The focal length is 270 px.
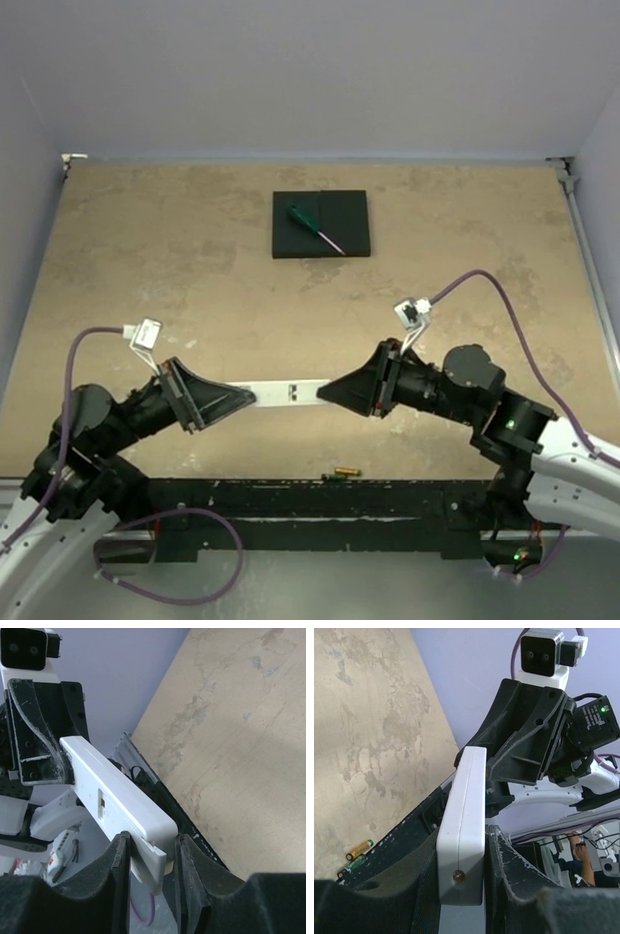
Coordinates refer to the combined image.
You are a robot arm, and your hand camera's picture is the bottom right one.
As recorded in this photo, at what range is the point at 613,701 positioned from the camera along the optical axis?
702 millimetres

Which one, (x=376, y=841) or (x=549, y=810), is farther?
(x=549, y=810)

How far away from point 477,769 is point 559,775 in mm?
254

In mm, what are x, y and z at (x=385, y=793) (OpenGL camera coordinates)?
(-132, -21, -456)

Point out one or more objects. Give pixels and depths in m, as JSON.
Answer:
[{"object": "remote", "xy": [464, 813], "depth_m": 0.129}]

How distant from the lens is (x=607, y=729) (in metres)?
0.321

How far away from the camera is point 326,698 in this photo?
400 mm

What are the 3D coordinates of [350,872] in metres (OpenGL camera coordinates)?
(-0.143, -0.112, -0.341)

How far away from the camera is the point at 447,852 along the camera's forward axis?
0.340 ft

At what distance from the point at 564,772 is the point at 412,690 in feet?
1.386

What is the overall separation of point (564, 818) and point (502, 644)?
0.540 meters

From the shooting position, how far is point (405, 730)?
0.566 metres

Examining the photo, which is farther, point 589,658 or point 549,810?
point 549,810

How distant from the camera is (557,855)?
5.965ft

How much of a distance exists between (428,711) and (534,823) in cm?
48.6

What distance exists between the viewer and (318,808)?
1.105 ft

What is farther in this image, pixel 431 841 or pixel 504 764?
pixel 504 764

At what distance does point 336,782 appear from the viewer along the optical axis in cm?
37.2
